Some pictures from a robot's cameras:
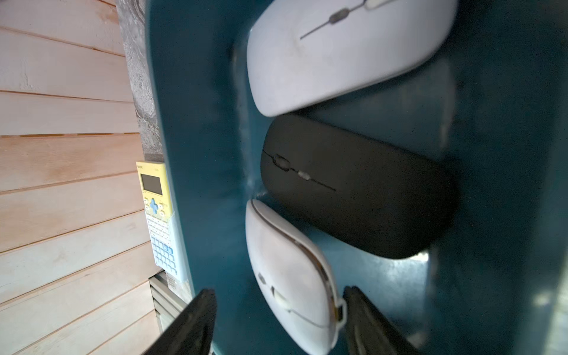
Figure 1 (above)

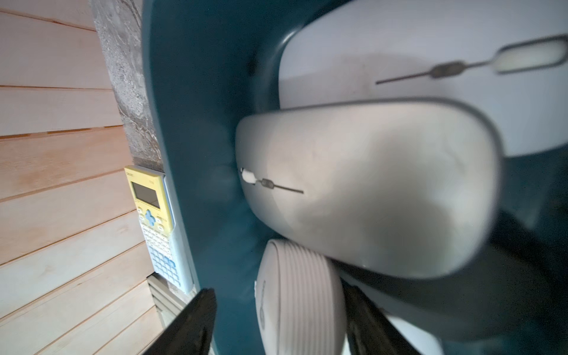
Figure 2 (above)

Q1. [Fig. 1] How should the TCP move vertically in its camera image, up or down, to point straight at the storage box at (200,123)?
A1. up

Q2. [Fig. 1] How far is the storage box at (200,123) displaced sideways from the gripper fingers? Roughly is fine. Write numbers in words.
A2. left: six centimetres

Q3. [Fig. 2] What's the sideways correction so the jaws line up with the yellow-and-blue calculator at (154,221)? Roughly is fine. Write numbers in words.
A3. left: sixteen centimetres

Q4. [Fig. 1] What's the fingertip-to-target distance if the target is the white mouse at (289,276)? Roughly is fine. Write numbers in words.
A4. one centimetre

